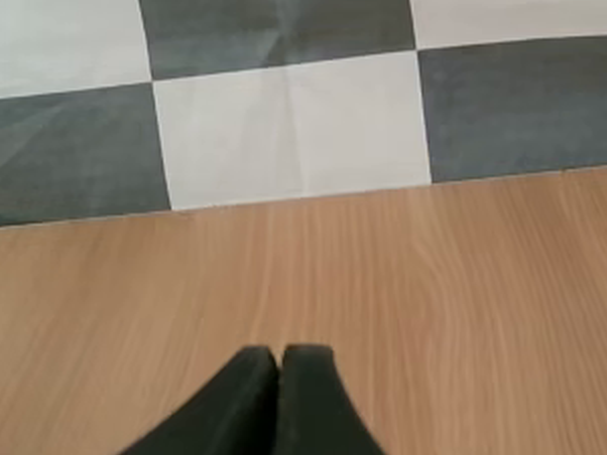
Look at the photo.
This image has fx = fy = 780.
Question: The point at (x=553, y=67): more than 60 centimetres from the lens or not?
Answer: No.

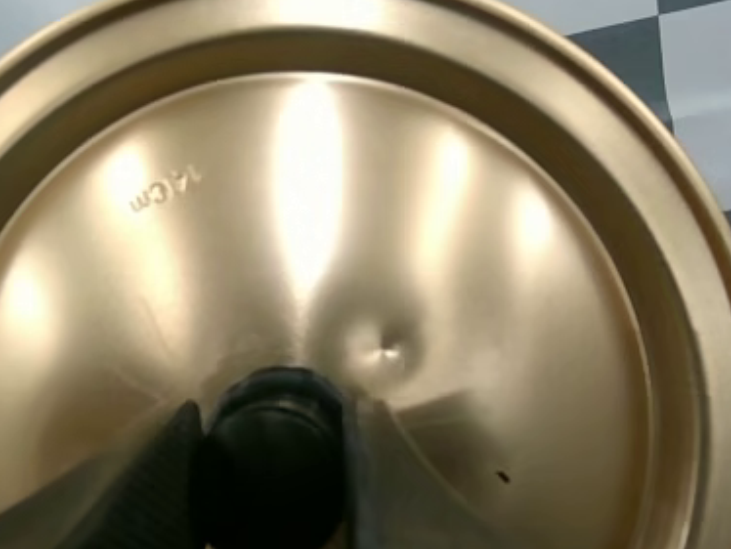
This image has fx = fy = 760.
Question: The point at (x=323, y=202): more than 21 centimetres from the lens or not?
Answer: No.

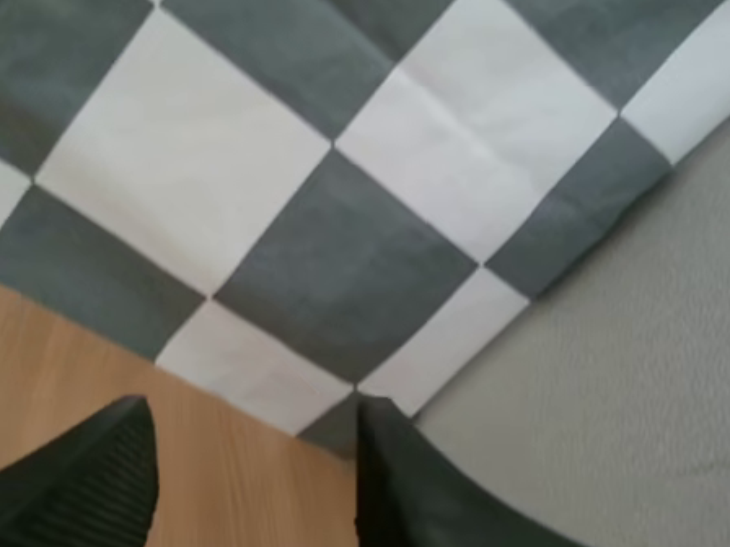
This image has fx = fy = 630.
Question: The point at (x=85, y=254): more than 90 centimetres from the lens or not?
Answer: No.

